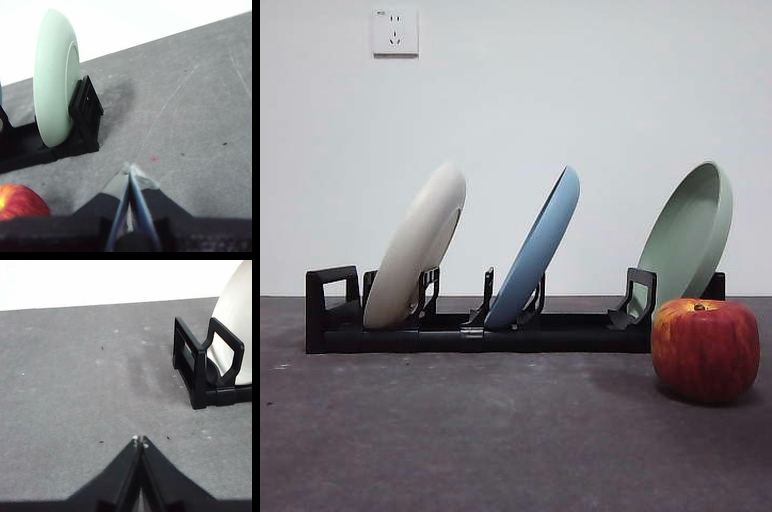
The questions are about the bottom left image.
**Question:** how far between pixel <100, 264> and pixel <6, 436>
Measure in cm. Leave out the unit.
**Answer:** 53

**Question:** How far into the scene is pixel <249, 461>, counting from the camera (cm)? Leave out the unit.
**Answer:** 26

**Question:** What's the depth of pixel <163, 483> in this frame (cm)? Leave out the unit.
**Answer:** 9

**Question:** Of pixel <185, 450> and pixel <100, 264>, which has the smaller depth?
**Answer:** pixel <185, 450>

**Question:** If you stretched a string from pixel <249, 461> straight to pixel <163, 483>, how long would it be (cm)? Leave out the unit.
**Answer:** 21

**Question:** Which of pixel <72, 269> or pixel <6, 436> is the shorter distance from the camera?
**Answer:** pixel <6, 436>

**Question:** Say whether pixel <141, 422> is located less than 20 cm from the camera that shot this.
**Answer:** No.

